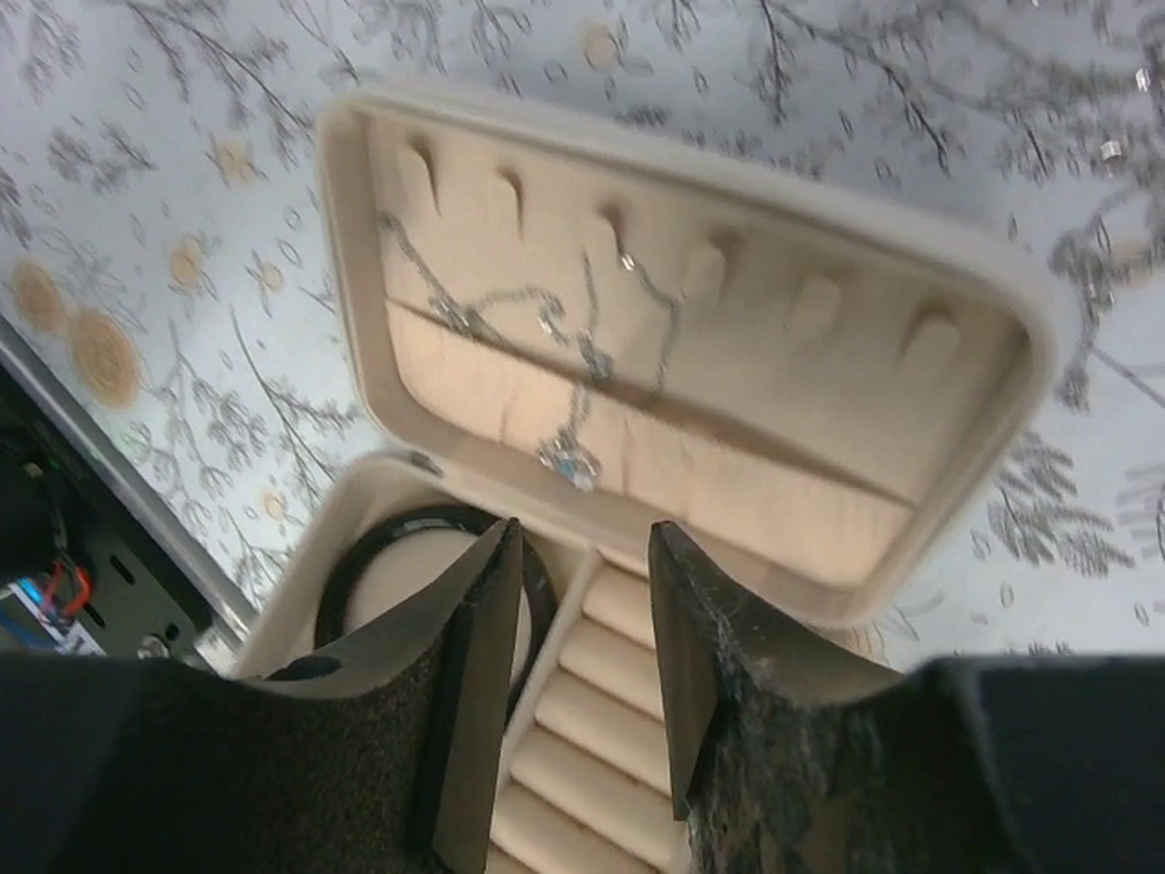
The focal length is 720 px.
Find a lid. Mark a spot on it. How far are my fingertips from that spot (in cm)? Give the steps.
Where the fingertips would meet: pixel (585, 534), depth ≈ 14.9 cm
Lid: pixel (628, 328), depth ≈ 17.1 cm
Ahead = object depth - fingertip depth = 17.1 - 14.9 = 2.2 cm
Right of the fingertips ≈ 1.0 cm
Down from the fingertips ≈ -4.6 cm
Distance = √(ahead² + right² + down²) = √(2.2² + 1.0² + (-4.6)²) = 5.2 cm
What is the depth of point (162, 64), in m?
0.23
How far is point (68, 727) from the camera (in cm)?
3.2
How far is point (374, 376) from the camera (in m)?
0.21
